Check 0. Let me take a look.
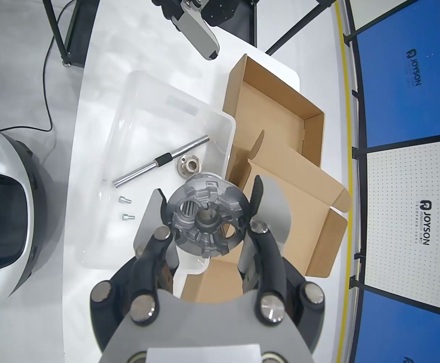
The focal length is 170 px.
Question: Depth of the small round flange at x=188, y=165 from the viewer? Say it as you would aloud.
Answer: three hundred seventy-two millimetres

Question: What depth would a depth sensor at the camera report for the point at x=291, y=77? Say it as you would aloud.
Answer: five hundred seventy-four millimetres

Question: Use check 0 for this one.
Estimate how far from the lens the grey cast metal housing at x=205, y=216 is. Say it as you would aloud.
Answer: one hundred fifteen millimetres

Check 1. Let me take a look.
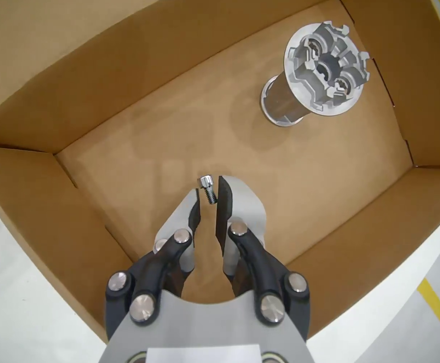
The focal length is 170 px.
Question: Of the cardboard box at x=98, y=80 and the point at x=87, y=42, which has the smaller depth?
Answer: the point at x=87, y=42

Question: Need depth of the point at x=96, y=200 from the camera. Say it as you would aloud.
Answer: one hundred fifty-four millimetres

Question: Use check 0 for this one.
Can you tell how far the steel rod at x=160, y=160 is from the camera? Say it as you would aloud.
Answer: three hundred fifty-nine millimetres

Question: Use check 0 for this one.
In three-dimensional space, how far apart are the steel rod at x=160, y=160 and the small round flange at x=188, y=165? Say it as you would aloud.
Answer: fifty-seven millimetres

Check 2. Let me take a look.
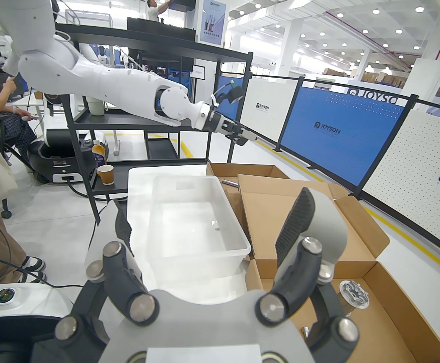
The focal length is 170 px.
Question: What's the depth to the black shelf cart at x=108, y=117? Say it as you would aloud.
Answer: nine hundred sixteen millimetres

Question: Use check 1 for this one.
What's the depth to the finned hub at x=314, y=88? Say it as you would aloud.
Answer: one hundred seven millimetres

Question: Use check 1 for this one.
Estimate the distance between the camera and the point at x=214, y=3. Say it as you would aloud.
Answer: ninety-four millimetres

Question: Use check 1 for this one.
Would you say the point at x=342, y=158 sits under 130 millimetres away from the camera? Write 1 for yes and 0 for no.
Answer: 0

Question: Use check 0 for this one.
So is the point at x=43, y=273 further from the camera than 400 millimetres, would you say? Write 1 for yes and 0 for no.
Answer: 1

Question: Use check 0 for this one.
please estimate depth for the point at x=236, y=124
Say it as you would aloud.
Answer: four hundred sixty-two millimetres

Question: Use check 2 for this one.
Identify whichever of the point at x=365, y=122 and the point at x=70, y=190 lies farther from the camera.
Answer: the point at x=365, y=122

